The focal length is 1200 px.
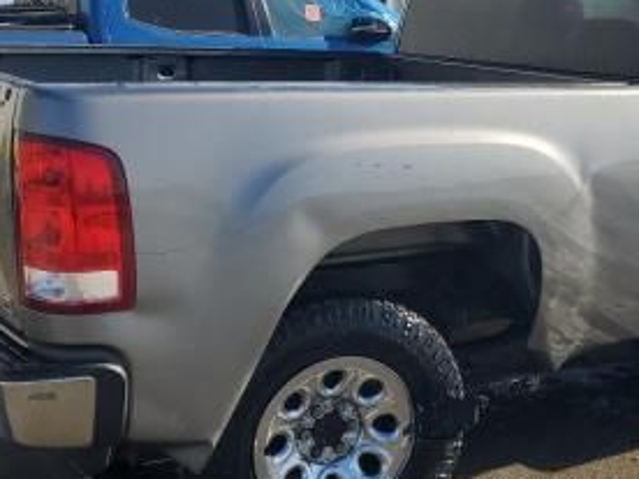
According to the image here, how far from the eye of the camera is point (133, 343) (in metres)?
3.28

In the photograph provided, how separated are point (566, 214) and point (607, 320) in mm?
482

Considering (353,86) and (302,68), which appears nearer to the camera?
(353,86)

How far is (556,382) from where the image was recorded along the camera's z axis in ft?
18.1

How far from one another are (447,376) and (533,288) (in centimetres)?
43

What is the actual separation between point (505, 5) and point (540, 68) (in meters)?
0.41

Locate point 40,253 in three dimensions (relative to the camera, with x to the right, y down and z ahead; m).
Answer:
(-0.71, 0.04, 3.20)

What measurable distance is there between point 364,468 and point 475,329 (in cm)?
65

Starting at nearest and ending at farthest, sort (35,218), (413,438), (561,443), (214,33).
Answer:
(35,218) → (413,438) → (561,443) → (214,33)

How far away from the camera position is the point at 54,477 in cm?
450

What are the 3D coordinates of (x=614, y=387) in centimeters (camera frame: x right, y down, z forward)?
(136, 68, 543)

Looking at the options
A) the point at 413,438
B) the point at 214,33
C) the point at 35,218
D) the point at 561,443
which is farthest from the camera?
the point at 214,33

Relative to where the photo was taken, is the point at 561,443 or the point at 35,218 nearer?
the point at 35,218

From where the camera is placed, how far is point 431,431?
153 inches

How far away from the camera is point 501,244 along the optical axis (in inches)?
158

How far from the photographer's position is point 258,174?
3318mm

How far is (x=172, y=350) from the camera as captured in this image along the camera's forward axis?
10.9 ft

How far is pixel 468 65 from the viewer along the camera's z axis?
516 cm

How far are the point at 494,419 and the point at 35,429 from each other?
7.76ft

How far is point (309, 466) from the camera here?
382 cm

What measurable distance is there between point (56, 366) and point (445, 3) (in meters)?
2.90

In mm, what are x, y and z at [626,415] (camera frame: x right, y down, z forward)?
(1318, 760, 5069)
